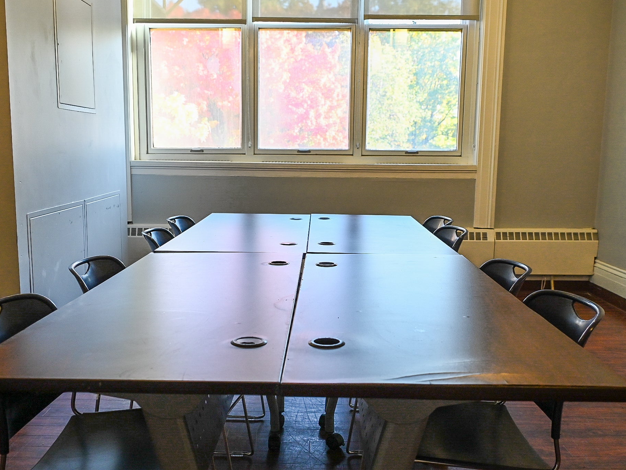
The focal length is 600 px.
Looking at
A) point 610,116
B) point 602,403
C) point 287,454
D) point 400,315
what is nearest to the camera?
point 400,315

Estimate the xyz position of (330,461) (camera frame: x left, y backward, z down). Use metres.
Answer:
(-0.08, -2.64, 1.00)

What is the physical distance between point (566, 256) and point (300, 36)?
3.36 meters

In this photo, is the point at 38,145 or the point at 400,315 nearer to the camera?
the point at 400,315

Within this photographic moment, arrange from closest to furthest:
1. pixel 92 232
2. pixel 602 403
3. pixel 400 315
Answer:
pixel 400 315
pixel 602 403
pixel 92 232

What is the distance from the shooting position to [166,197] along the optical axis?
584 cm

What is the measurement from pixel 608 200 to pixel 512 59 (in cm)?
161

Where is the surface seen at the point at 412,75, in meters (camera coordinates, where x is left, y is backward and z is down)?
(-0.97, -5.87, -1.56)

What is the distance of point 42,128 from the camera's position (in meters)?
3.66

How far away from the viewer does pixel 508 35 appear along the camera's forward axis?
5682 mm

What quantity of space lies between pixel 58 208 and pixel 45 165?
0.33 m

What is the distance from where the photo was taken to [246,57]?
19.1 feet

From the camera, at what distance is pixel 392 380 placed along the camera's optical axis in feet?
4.55

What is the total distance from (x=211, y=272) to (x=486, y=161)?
394cm

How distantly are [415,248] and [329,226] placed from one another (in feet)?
3.43

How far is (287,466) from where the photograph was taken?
259 cm

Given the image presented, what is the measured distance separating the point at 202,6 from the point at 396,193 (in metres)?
2.61

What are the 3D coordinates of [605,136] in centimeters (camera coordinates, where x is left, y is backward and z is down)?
(-278, -576, -94)

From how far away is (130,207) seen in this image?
5825 mm

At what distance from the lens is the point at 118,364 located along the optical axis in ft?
4.83

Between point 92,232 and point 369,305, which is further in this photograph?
point 92,232

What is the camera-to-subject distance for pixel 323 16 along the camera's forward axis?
18.8 feet
